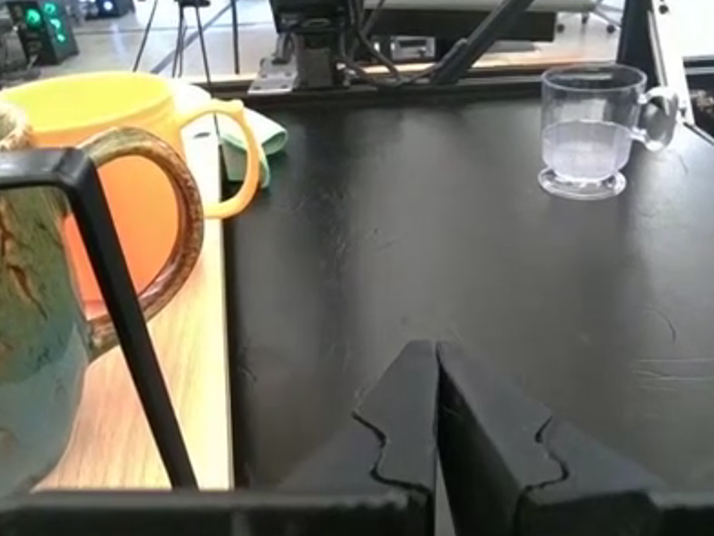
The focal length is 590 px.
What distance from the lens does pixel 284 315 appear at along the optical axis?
34.6 cm

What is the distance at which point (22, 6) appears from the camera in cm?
379.7

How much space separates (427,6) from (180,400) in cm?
81.1

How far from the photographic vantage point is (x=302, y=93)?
0.663 m

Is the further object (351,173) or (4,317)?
(351,173)

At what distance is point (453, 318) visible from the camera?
1.096ft

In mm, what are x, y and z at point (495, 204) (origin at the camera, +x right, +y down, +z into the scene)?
(106, -48, 445)

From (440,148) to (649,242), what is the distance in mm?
216

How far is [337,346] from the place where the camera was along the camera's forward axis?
12.60 inches

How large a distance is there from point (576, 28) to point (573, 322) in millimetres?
696

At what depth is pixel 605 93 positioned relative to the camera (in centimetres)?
40.6

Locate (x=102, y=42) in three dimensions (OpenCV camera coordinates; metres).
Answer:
(-1.769, -1.572, 4.160)

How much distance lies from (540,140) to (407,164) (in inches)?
5.27

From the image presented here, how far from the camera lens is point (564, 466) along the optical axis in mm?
67

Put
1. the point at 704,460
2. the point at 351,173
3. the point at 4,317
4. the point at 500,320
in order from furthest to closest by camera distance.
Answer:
the point at 351,173 → the point at 500,320 → the point at 704,460 → the point at 4,317

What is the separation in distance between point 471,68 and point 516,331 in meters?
0.470

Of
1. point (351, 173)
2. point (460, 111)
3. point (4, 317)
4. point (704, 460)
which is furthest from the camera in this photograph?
point (460, 111)

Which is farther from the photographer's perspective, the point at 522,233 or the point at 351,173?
the point at 351,173

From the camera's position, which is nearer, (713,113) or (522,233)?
(522,233)

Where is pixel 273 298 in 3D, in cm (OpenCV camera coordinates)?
(-5.0, 1.9, 35.8)

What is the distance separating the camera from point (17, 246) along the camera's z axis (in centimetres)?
15.1

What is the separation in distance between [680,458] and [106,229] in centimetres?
25.4

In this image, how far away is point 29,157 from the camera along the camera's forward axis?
0.262 ft
